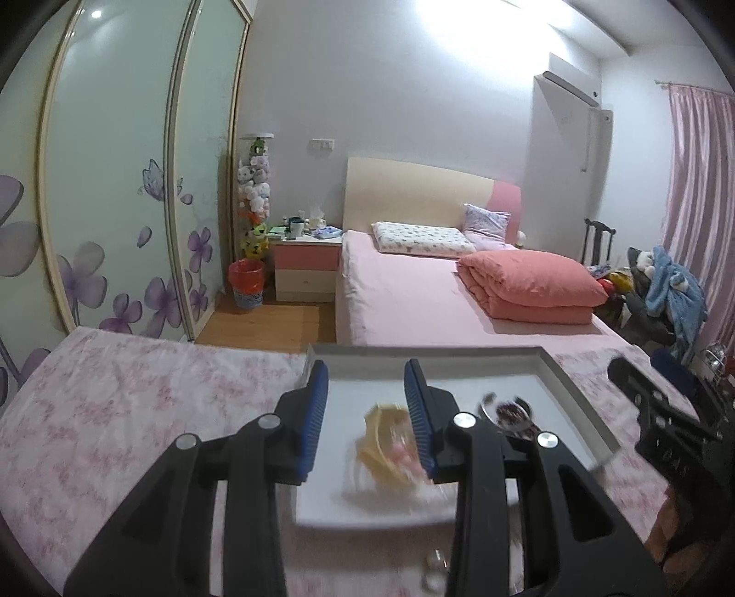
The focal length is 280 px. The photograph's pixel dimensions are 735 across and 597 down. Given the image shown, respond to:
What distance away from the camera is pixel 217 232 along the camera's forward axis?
1.739 meters

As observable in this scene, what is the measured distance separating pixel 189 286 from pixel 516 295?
164.4 cm

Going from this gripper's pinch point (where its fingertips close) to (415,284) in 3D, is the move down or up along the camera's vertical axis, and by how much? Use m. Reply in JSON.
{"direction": "up", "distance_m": 0.108}

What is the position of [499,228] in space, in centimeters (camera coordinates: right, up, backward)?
(104.8, 56.7, -201.2)

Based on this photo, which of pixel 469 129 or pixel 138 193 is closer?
pixel 138 193

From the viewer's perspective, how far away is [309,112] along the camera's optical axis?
1.679 m

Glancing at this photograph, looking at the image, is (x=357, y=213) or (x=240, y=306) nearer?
(x=240, y=306)

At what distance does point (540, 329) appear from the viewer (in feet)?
3.562

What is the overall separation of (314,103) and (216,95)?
2.335ft

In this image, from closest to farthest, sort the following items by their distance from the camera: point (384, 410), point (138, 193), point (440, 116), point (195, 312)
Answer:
point (384, 410) < point (138, 193) < point (195, 312) < point (440, 116)

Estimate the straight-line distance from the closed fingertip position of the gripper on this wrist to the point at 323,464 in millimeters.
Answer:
138

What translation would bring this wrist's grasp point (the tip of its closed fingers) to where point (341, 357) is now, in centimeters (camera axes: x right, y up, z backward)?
(-2.8, -3.2, -18.7)

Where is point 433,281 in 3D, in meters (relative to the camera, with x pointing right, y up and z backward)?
(0.342, 0.091, -1.409)

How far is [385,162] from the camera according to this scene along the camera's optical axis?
1.856 meters

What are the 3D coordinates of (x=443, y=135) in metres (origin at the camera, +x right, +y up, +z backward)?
(0.590, 1.251, -1.837)

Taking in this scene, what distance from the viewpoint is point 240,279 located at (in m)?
1.693

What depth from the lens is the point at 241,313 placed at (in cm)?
174.1

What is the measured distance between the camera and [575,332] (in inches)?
42.41

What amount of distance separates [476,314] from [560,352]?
410 millimetres

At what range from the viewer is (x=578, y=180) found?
2.050 meters

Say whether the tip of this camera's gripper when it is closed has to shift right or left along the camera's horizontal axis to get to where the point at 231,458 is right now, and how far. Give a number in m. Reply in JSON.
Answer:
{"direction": "left", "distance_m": 0.035}

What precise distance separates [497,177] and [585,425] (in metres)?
2.268

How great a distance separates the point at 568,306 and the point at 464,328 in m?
0.565

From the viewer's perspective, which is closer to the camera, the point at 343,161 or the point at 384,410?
the point at 384,410

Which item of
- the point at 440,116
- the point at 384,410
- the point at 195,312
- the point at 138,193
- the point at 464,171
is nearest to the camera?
the point at 384,410

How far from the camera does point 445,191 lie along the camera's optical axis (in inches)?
77.45

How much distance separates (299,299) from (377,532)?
1.858 metres
